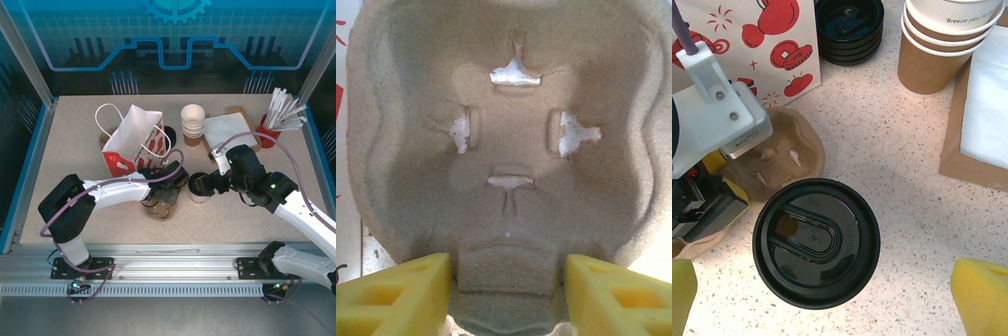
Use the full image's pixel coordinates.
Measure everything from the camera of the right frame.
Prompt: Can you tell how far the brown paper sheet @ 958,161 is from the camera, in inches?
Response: About 11.1 in.

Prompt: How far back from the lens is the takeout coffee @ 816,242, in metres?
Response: 0.179 m.

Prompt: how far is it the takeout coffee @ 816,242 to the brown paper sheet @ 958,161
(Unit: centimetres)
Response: About 17.7 cm, straight-line.

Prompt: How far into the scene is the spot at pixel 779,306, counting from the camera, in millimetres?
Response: Approximately 271 mm.

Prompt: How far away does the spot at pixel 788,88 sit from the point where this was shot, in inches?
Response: Roughly 13.1 in.

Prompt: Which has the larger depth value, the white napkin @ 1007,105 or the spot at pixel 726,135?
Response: The white napkin @ 1007,105 is the more distant one.

